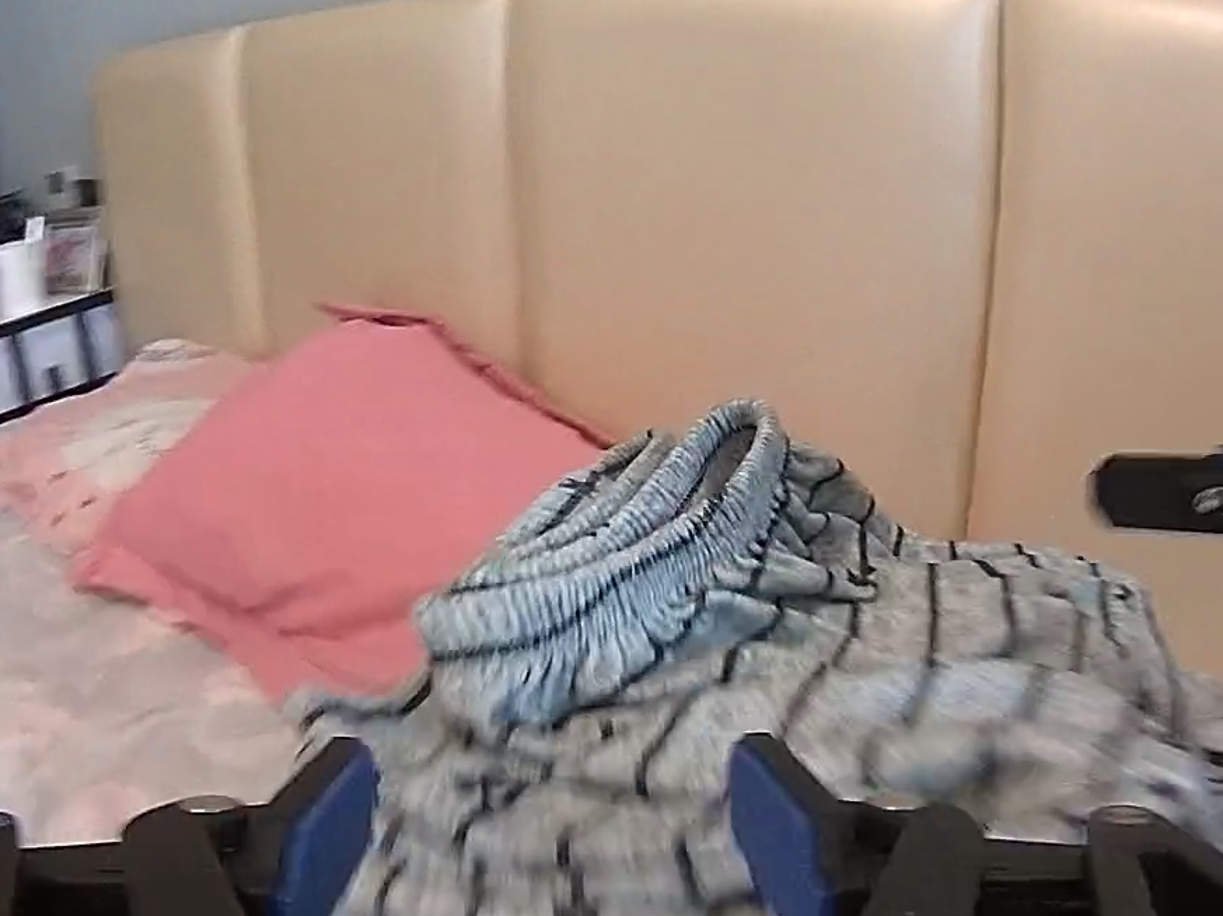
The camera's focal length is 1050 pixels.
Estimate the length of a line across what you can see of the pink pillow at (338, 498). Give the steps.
Actual size ≈ 35.2 cm
Edge pixels: (216, 646), (462, 350)
Size in the image = sqrt((462 - 216)^2 + (646 - 350)^2) = 385 px
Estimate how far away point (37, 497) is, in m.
1.118
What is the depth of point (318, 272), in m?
1.190
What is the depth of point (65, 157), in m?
1.734
